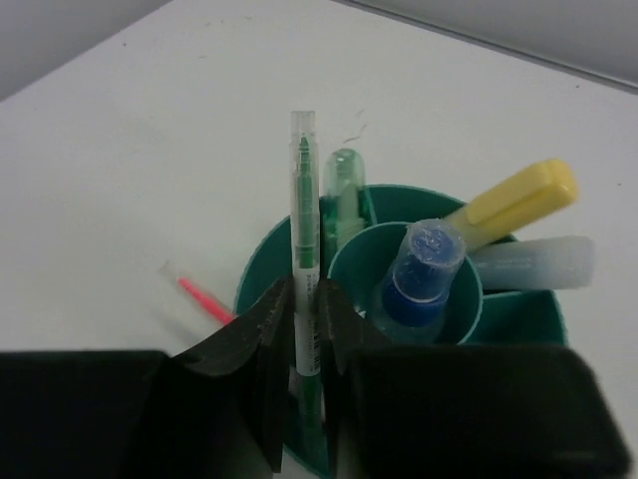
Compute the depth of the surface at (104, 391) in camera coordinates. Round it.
3 centimeters
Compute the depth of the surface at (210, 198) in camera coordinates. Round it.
34 centimeters
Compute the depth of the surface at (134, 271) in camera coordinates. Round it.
30 centimeters
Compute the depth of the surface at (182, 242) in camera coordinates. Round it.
31 centimeters
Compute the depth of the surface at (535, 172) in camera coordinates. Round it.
16 centimeters
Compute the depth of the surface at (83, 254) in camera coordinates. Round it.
31 centimeters
